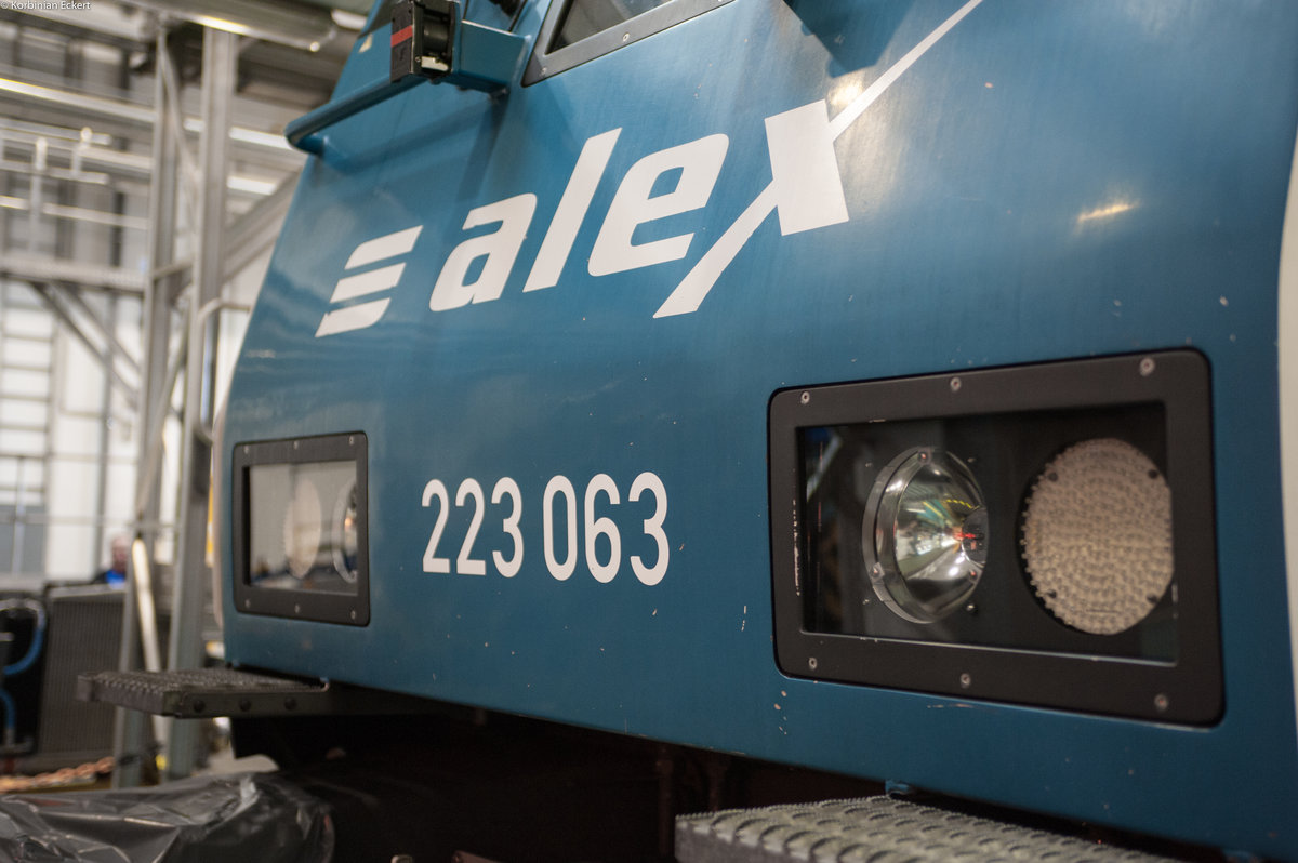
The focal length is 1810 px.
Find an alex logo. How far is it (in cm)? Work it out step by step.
Location: (627, 210)
Opposite edges: (331, 296), (837, 163)
Span in pixels = sqrt((837 - 331)^2 + (296 - 163)^2) = 523 px
Physical span ≈ 73.6 cm
Distance = focal length * physical span / span in pixels = 1810 * 73.6 / 523 = 254.7 cm
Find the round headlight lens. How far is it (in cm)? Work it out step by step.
Location: (924, 534)
Opposite edges: (922, 622), (928, 448)
Span in pixels = sqrt((928 - 922)^2 + (622 - 448)^2) = 174 px
Physical span ≈ 21.2 cm
Distance = focal length * physical span / span in pixels = 1810 * 21.2 / 174 = 220.5 cm
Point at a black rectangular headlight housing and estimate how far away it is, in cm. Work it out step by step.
Location: (1004, 533)
Opposite edges: (773, 518), (1214, 553)
Span in pixels = sqrt((1214 - 773)^2 + (553 - 518)^2) = 442 px
Physical span ≈ 51.2 cm
Distance = focal length * physical span / span in pixels = 1810 * 51.2 / 442 = 209.7 cm
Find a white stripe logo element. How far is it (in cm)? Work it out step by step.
Location: (368, 283)
Opposite edges: (318, 337), (416, 225)
Span in pixels = sqrt((416 - 318)^2 + (337 - 225)^2) = 149 px
Physical span ≈ 25.6 cm
Distance = focal length * physical span / span in pixels = 1810 * 25.6 / 149 = 311.0 cm
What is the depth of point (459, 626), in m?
2.769
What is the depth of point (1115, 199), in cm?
202.8
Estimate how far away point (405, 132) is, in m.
3.172
